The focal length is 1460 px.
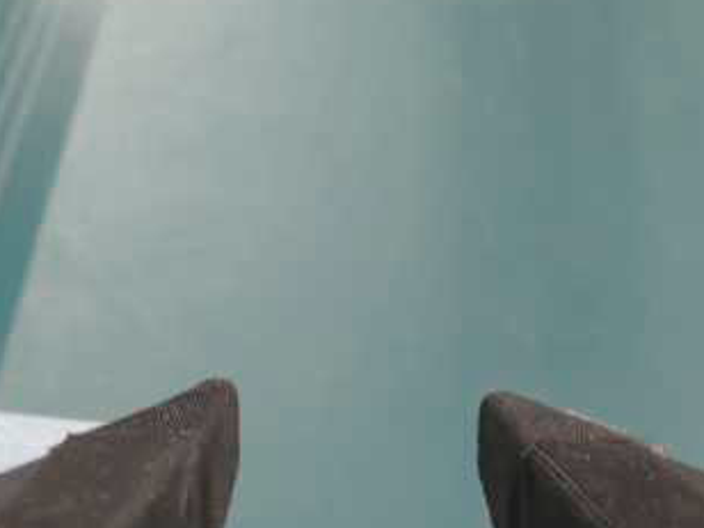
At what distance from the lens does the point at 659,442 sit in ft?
1.11

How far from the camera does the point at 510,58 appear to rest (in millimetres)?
443

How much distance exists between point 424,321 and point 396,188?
50 millimetres

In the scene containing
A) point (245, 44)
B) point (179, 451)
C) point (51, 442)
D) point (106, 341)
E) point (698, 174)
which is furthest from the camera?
point (245, 44)

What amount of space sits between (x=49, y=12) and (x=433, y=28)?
117mm

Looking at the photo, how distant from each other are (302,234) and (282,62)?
7.5 cm

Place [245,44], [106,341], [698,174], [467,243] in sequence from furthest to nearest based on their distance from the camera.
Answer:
[245,44] → [698,174] → [467,243] → [106,341]

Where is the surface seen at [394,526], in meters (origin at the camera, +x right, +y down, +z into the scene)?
(0.009, 0.057, 0.313)

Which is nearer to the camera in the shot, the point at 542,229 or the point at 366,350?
the point at 366,350

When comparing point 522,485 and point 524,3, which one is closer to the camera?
point 522,485

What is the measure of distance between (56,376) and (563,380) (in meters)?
0.12

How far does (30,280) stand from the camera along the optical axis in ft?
1.18

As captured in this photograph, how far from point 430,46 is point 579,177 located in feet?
0.23

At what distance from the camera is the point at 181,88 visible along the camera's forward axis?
0.42 metres

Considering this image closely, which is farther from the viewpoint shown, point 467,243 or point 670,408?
point 467,243

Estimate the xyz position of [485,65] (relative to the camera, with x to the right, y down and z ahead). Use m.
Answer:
(0.040, -0.059, 0.440)

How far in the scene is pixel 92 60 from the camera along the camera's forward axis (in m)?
0.43

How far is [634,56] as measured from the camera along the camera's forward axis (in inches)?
17.67

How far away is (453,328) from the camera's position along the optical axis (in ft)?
1.18

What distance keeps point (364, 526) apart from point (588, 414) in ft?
0.21

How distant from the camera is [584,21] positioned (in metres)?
0.46

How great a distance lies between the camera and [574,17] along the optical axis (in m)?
0.46

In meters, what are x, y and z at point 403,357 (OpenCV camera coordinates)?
(0.012, 0.023, 0.350)
